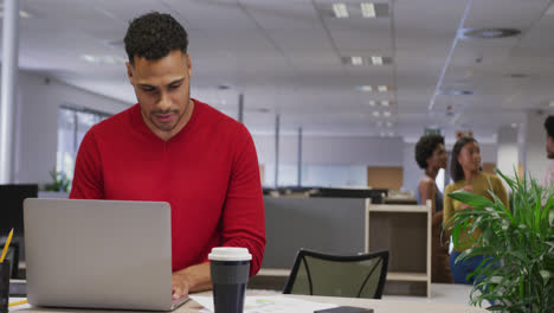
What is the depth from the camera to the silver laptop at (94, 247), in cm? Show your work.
Opposite edges: (24, 252), (171, 257)
Actual size across the line of sight ≈ 27.0 cm
Apparent size = √((171 - 24)² + (257 - 252)²) = 147 px
Focal length ≈ 660 px
Distance = focal length × actual size / apparent size = 660 × 27.0 / 147 = 121.2 cm
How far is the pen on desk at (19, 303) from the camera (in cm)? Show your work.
Opposite edges: (8, 305), (27, 301)
Actual size across the line of sight ≈ 3.9 cm
Apparent size = √((27 - 8)² + (305 - 301)²) = 19 px
Distance = focal length × actual size / apparent size = 660 × 3.9 / 19 = 135.5 cm
